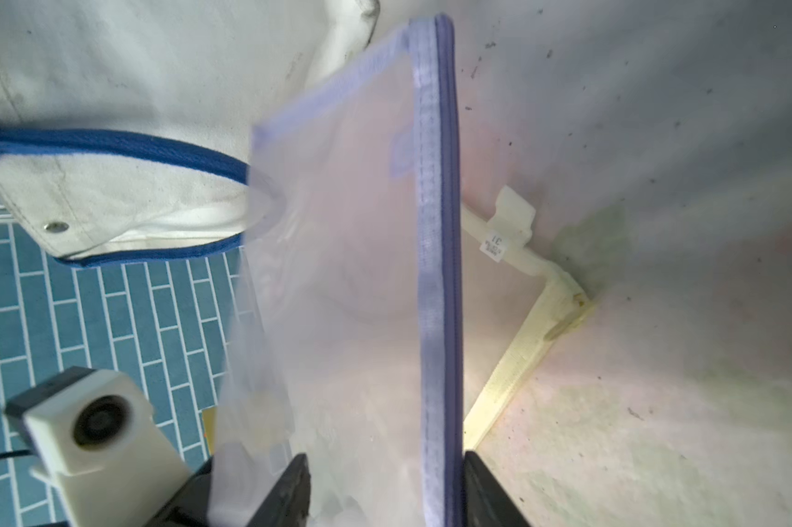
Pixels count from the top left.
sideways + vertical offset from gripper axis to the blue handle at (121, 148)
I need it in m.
The gripper should go 0.145 metres to the left and 0.075 metres up.

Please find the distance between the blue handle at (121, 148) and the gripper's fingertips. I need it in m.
That's about 0.206 metres.

